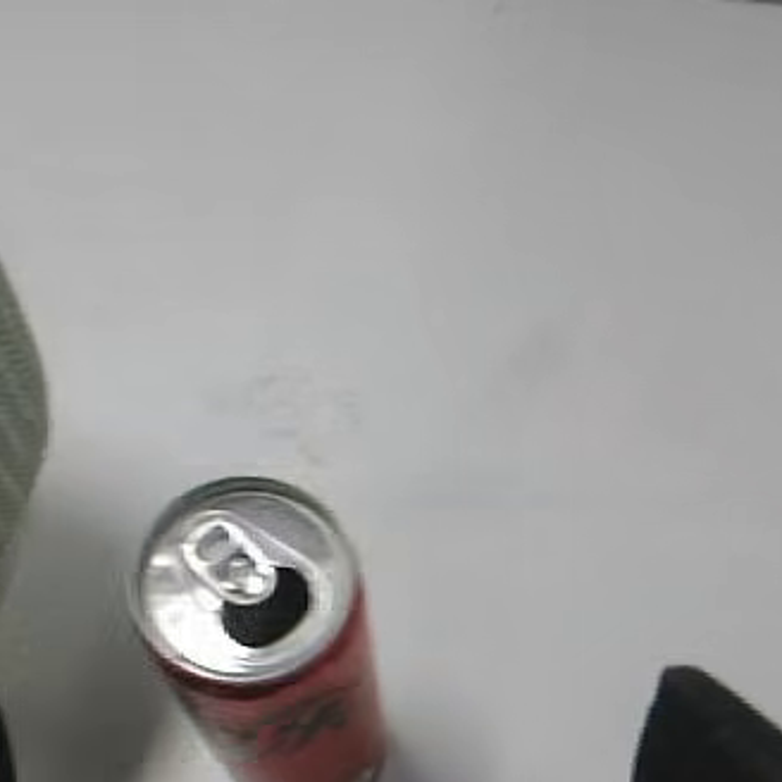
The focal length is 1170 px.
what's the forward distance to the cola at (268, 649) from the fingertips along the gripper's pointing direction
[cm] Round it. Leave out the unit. 13
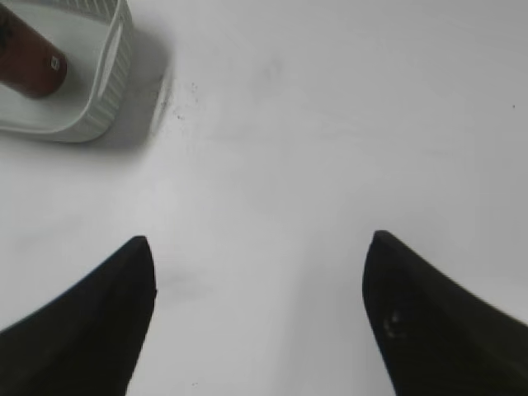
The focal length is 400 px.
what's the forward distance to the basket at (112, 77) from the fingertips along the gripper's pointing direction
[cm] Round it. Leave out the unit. 25
